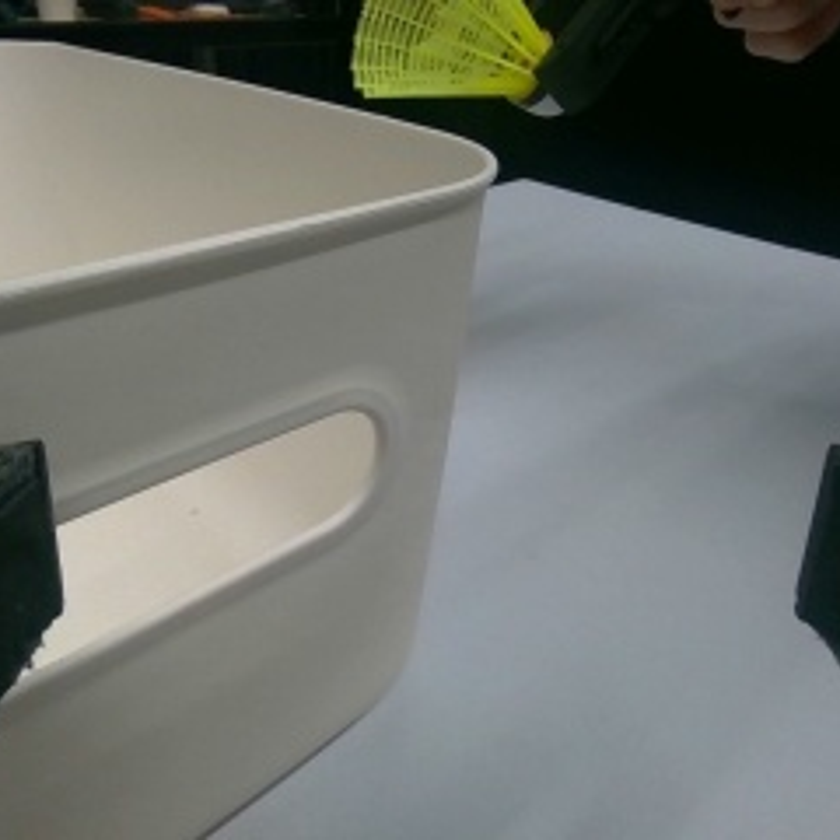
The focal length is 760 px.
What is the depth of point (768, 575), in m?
0.27
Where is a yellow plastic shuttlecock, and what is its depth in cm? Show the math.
Position in the image: (439, 47)
Endpoints: (355, 46), (548, 51)
Span in pixels = sqrt((548 - 355)**2 + (51 - 46)**2) = 193 px
True span ~ 7.2 cm
Depth = focal length * true span / span in pixels = 760 * 7.2 / 193 = 28.4 cm
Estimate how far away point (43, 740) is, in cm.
12.6
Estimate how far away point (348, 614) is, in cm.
18.0
